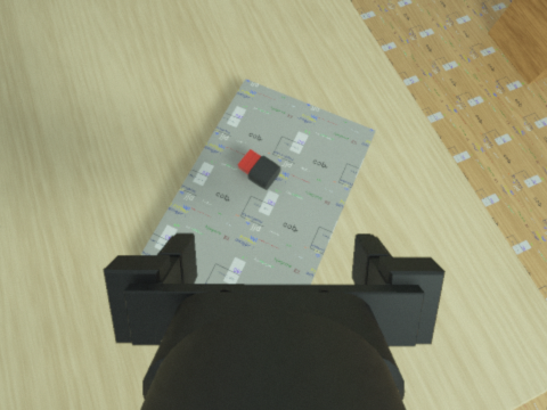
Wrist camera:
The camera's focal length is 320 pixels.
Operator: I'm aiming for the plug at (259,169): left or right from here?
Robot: Left.
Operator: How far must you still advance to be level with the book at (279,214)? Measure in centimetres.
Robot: 10.2 centimetres.
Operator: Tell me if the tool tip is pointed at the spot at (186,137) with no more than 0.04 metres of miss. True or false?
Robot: False.
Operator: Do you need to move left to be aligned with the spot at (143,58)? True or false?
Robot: True.
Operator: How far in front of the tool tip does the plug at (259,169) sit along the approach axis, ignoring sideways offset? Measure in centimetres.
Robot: 10.8 centimetres.
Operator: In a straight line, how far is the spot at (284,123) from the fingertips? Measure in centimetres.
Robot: 16.2 centimetres.
